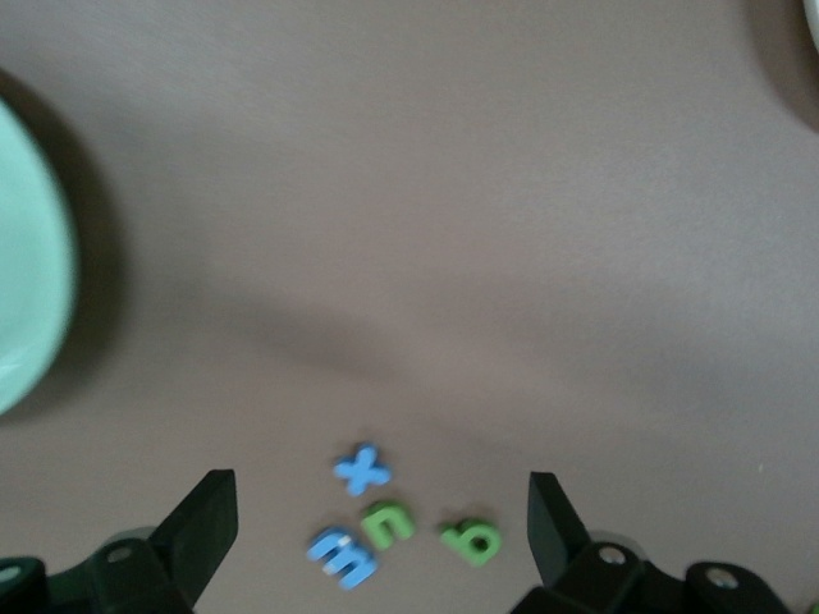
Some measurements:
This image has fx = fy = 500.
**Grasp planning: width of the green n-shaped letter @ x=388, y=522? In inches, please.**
1.0

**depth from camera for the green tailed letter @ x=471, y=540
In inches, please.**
11.5

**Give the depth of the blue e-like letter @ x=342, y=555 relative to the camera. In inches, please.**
11.3

